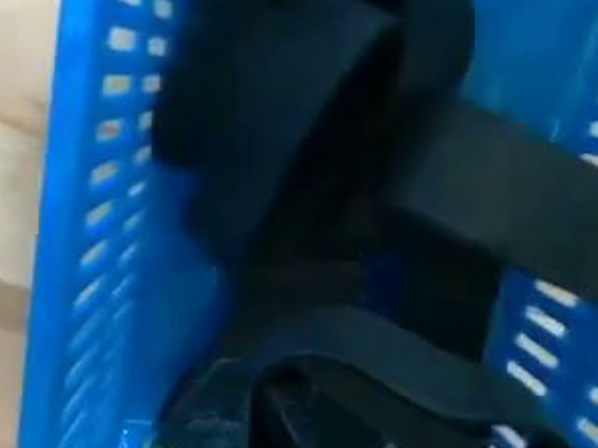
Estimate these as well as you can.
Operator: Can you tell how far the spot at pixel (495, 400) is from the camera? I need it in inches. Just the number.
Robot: 4.2
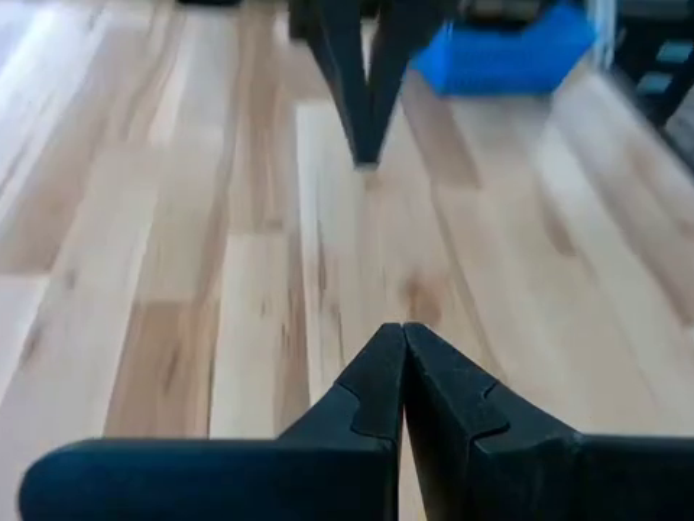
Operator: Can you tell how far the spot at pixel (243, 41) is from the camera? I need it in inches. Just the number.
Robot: 17.2
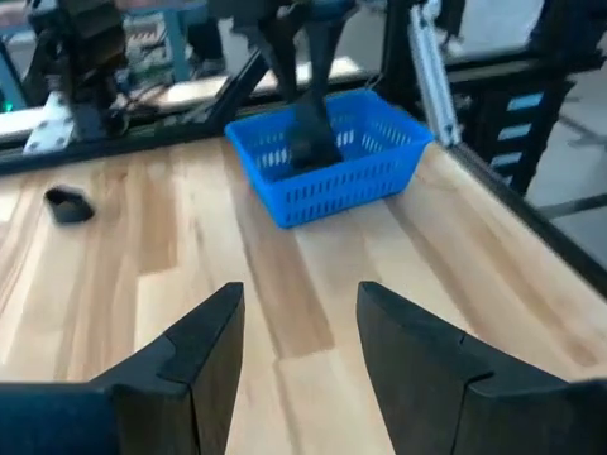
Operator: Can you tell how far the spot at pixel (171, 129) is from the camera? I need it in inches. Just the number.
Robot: 18.2
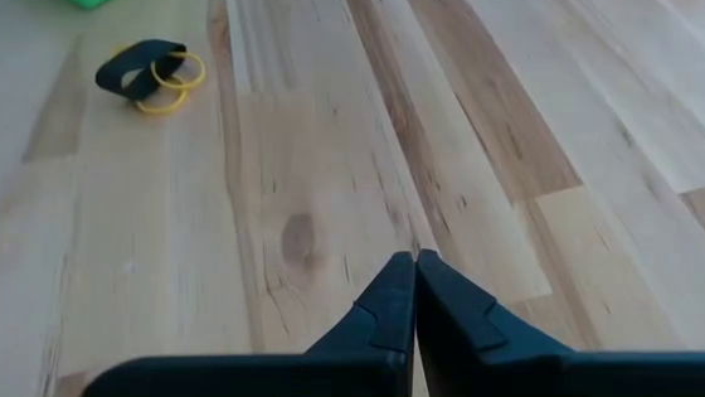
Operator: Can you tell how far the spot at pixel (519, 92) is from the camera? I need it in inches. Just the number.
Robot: 9.7
